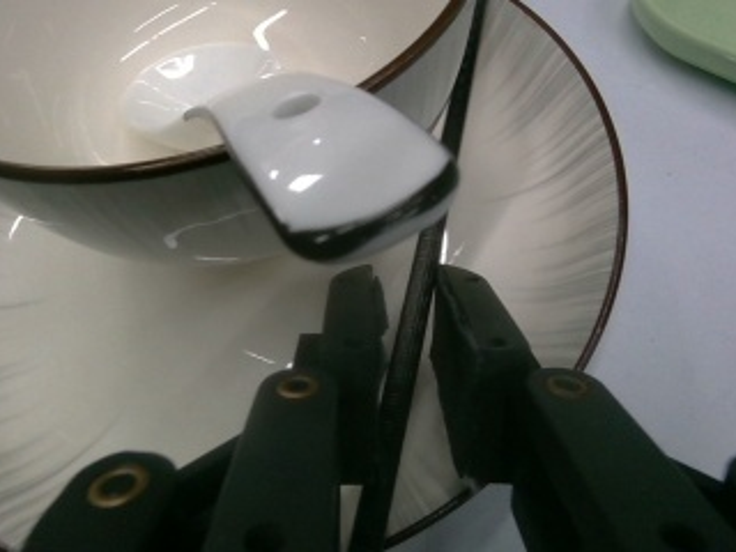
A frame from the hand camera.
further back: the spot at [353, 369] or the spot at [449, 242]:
The spot at [449, 242].
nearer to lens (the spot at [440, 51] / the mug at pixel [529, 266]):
Mug not visible.
